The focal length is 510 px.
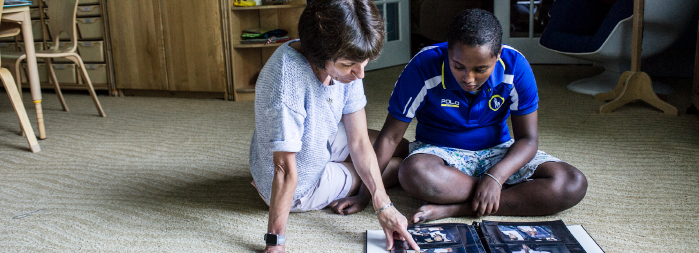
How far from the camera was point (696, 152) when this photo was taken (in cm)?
184

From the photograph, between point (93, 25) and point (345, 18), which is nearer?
point (345, 18)

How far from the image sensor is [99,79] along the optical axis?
356 cm

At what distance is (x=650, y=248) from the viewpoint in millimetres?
1151

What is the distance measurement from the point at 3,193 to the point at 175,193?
570 millimetres

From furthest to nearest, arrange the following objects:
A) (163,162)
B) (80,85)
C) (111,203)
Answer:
(80,85) > (163,162) > (111,203)

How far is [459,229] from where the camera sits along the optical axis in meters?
1.19

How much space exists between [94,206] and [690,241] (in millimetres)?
1567

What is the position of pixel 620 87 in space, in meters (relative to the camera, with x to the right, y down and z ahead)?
(1.37, -0.20, 2.61)

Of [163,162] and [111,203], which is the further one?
[163,162]

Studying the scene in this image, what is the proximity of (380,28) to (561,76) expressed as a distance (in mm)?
2892

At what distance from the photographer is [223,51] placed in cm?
317

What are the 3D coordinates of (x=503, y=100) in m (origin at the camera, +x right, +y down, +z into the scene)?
(0.39, -0.07, 1.31)

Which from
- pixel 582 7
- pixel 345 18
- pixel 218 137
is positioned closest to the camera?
pixel 345 18

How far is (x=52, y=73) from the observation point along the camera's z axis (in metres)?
2.82

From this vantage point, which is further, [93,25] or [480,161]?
[93,25]

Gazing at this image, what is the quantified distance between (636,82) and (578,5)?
740 mm

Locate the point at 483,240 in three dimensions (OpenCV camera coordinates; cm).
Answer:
(30, 25, 114)

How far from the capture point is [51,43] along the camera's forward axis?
3501 mm

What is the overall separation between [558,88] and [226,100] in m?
2.03

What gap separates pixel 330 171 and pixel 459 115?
37 centimetres

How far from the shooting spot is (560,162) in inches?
52.9

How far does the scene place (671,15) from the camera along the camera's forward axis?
2659 mm
